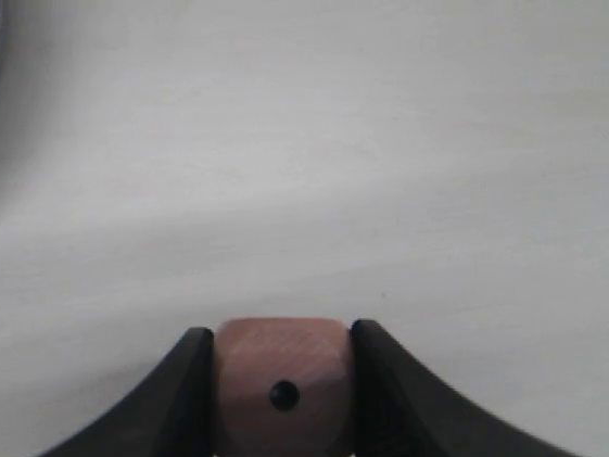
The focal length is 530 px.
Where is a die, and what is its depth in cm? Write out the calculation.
Pixel: (281, 369)
Endpoints: (214, 396), (353, 396)
Apparent size = 353 - 214 = 139 px
True size ≈ 2.7 cm
Depth = focal length * true size / apparent size = 530 * 2.7 / 139 = 10.3 cm
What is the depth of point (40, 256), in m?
0.20
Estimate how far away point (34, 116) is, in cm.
20.1
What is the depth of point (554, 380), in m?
0.24
